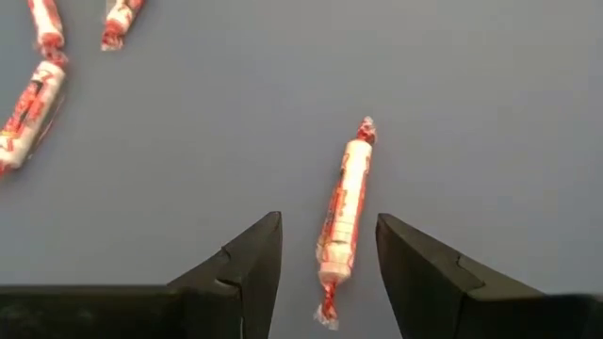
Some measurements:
The lateral offset of the stick at (340, 212) from the gripper fingertips is 0.005 meters to the right.
Measured along the approach axis, the fingertips are short of the stick at (340, 212) by 0.020 meters.
